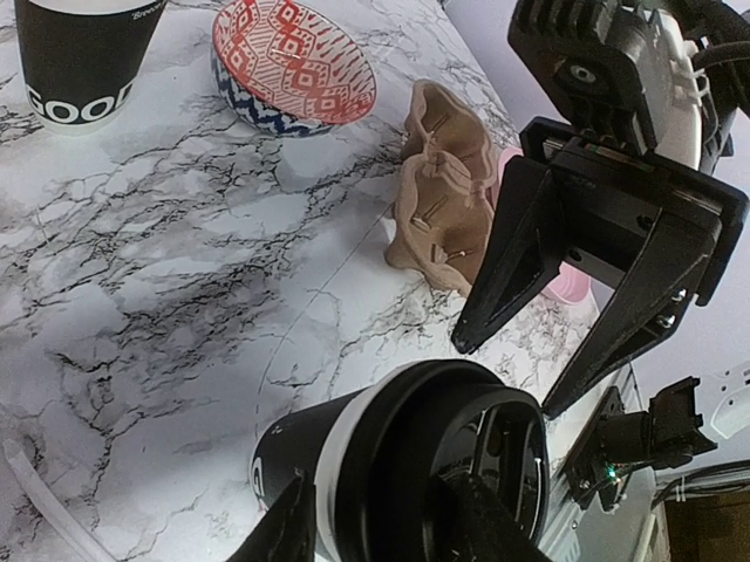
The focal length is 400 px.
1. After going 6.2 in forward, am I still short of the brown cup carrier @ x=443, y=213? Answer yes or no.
yes
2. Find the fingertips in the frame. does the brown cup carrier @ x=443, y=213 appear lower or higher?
higher
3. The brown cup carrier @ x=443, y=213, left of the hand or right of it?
right
